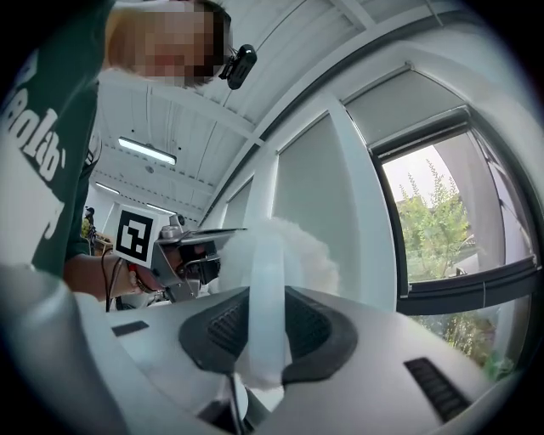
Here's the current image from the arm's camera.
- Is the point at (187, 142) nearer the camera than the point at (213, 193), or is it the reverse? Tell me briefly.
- The point at (187, 142).
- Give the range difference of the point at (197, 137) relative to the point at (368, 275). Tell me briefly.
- Close to 3.8 feet.
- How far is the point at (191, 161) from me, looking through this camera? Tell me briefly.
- Its depth is about 6.7 feet.
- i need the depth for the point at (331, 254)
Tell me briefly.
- That's 2.0 feet.
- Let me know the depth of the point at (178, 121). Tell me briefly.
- About 4.3 feet from the camera.
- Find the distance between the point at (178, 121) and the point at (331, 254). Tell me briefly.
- They're about 7.9 feet apart.
